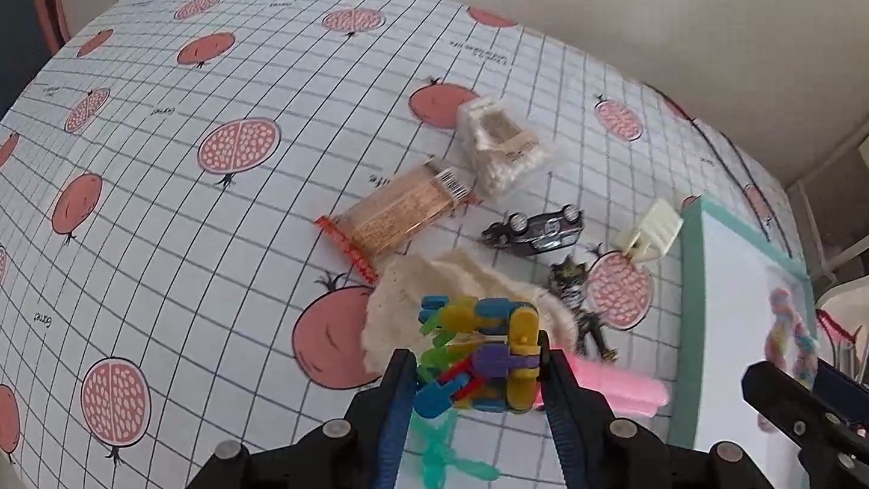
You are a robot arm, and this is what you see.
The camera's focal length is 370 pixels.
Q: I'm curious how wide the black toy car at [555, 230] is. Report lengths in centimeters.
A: about 2.6 centimeters
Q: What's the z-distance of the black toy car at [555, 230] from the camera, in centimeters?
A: about 25.0 centimeters
